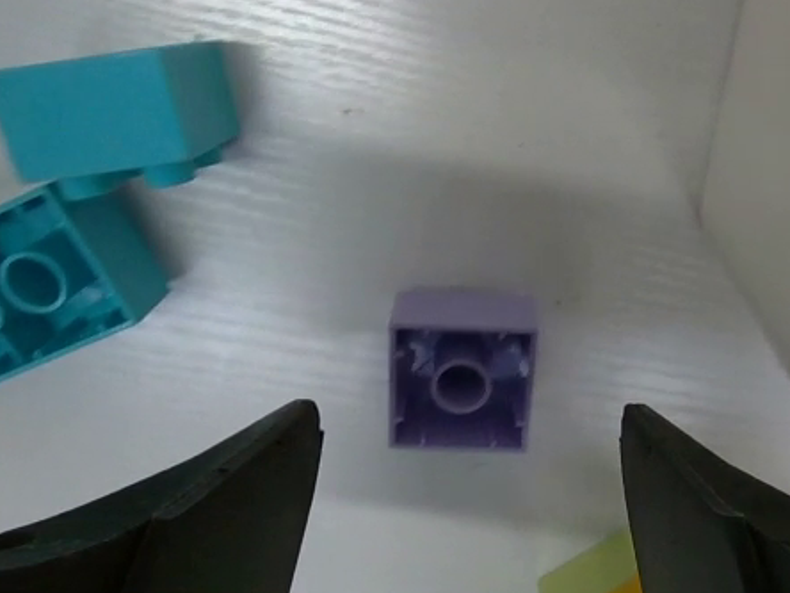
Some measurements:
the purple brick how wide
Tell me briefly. Probably around 3.1 centimeters.
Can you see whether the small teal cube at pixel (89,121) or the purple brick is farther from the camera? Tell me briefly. I think the purple brick.
